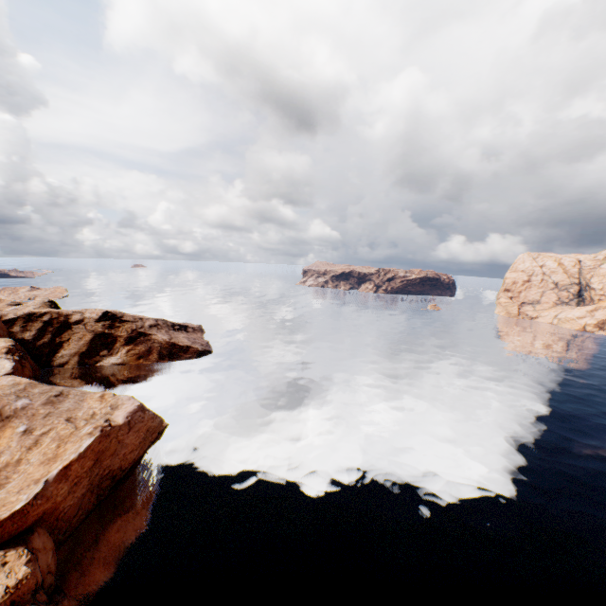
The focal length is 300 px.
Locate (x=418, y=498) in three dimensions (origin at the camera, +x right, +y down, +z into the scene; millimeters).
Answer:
(11343, 19279, 29875)

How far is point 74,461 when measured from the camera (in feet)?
76.9

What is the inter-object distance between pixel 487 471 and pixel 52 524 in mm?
41026

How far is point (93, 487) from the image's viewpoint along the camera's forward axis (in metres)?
25.8

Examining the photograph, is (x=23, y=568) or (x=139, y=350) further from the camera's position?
(x=139, y=350)

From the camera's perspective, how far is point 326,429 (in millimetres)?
40656

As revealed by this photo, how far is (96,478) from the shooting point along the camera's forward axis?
85.4 ft

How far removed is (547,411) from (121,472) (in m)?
59.8

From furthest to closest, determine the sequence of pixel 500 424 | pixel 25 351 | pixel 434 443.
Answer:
pixel 25 351
pixel 500 424
pixel 434 443

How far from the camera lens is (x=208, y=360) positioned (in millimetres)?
62812

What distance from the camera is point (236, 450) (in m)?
35.6

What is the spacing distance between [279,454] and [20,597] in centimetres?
2248

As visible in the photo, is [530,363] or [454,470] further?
[530,363]

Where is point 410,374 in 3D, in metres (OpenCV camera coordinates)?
(21.59, 14.36, 60.88)

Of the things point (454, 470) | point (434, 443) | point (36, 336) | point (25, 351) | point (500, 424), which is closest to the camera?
point (454, 470)

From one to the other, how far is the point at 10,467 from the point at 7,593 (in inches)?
432

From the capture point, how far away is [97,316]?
59.5 m

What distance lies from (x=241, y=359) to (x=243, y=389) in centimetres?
1413

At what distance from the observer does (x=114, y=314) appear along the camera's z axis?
2394 inches

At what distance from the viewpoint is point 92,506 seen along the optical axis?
26094mm

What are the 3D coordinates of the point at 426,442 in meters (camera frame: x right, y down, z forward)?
(15.85, 17.92, 38.88)

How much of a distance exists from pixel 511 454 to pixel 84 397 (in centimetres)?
4983

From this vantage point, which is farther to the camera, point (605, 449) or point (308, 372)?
point (308, 372)
